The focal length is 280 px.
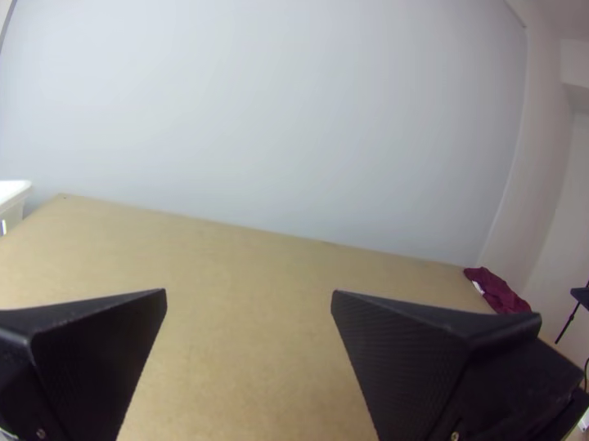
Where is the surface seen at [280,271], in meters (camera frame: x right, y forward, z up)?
(-0.022, 0.441, -0.081)

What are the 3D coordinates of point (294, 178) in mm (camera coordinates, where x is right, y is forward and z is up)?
(2, 696, 104)

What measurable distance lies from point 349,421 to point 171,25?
2.474ft

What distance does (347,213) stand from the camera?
78.0 cm

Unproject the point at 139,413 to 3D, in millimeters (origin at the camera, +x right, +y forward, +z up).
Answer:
(-107, 147, -143)

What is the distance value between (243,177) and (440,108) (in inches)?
25.45

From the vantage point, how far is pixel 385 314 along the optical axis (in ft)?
0.249

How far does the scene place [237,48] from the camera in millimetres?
547

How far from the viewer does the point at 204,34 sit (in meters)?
0.513

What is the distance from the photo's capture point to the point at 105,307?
58mm

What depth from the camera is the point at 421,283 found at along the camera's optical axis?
23.31 inches

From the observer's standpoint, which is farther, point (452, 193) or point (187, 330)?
point (452, 193)

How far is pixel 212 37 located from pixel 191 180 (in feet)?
1.132

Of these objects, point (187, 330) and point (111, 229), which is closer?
point (187, 330)

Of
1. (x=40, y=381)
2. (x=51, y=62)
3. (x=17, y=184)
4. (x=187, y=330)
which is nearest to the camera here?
(x=40, y=381)

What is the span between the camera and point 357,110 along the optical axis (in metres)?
0.680

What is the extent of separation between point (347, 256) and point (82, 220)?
519mm

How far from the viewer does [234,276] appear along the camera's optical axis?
0.382 m

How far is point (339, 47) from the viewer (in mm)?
607

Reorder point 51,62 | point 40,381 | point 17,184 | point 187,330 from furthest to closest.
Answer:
1. point 51,62
2. point 17,184
3. point 187,330
4. point 40,381

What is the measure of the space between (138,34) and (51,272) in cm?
54.6

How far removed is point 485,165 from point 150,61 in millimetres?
1151

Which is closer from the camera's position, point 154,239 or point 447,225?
point 154,239
